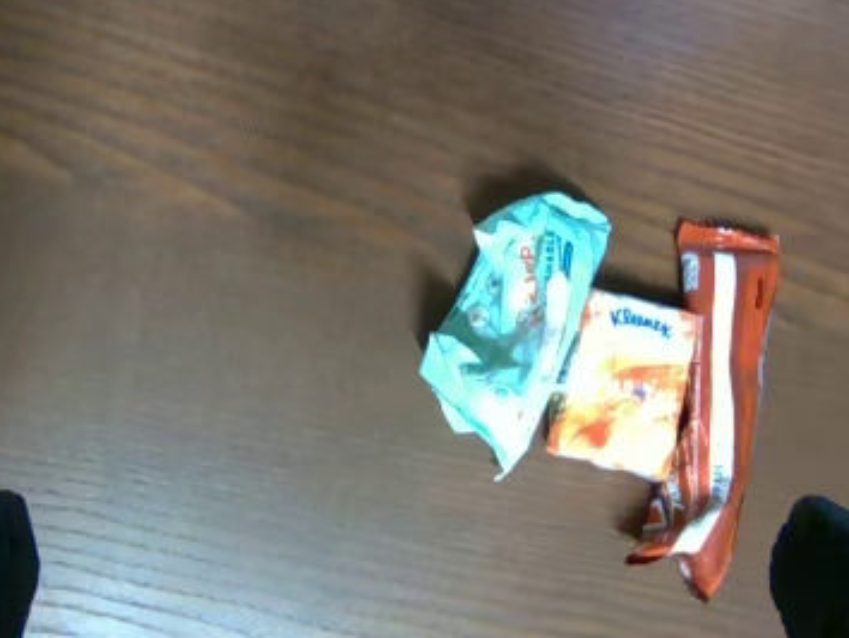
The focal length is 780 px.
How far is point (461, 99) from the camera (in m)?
0.365
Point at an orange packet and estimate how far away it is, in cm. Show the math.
Location: (732, 272)
Edge pixels: (681, 573), (732, 228)
Apparent size = √((732 - 681)² + (573 - 228)²) = 349 px
Actual size ≈ 15.7 cm
Distance from the camera = focal length × actual size / apparent size = 780 × 15.7 / 349 = 35.1 cm
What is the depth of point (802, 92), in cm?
39.7
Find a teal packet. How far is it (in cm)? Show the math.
Location: (497, 348)
Edge pixels: (463, 433), (562, 196)
Apparent size = √((562 - 463)² + (433 - 196)²) = 257 px
Actual size ≈ 10.7 cm
Distance from the camera = focal length × actual size / apparent size = 780 × 10.7 / 257 = 32.5 cm
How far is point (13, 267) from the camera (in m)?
0.322
